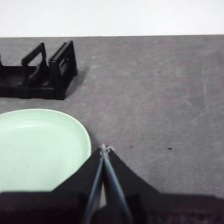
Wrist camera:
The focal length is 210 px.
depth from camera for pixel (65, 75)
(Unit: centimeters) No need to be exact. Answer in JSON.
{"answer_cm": 43}
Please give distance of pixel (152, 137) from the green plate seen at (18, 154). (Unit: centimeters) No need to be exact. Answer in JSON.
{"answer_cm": 19}
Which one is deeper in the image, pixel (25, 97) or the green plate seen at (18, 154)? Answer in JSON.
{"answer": "pixel (25, 97)"}
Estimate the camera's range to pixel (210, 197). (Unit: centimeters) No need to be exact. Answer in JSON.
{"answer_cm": 6}
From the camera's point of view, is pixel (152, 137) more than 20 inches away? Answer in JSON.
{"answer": false}
